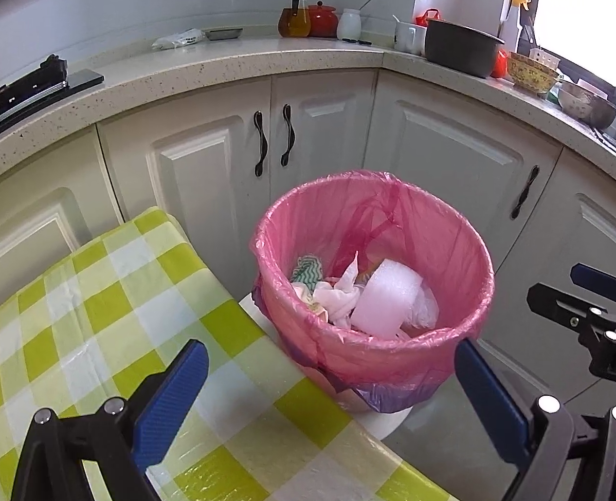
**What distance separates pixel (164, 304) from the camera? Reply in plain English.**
Approximately 11.6 inches.

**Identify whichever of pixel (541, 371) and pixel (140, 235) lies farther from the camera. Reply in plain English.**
Farther: pixel (541, 371)

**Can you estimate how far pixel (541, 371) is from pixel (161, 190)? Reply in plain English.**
About 39.3 inches apart.

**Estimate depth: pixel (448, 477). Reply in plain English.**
About 23.4 inches from the camera.

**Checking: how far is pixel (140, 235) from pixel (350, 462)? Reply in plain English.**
Roughly 14.5 inches.

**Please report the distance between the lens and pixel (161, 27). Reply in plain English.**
Around 25.3 inches.

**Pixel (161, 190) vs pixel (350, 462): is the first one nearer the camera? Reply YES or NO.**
NO

